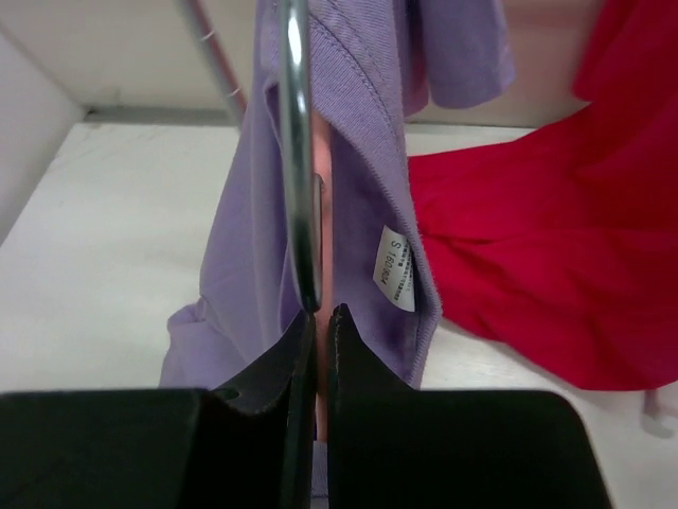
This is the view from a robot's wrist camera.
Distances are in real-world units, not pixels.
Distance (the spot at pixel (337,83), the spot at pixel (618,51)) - 470 millimetres
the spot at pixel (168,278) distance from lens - 642 millimetres
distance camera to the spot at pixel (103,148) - 803 millimetres
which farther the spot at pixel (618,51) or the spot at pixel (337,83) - the spot at pixel (618,51)
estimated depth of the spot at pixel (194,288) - 624 millimetres
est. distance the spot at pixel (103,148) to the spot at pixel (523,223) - 763 millimetres
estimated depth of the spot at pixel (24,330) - 649 millimetres
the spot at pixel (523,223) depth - 549 millimetres
